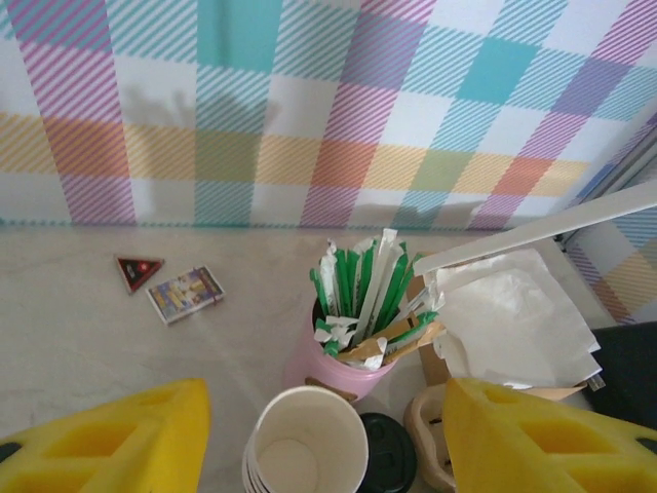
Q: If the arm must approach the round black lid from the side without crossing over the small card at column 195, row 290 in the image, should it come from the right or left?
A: right
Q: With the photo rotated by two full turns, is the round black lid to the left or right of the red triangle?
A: right
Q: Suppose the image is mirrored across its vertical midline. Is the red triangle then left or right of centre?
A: right
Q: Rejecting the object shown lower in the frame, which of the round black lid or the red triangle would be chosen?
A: the red triangle
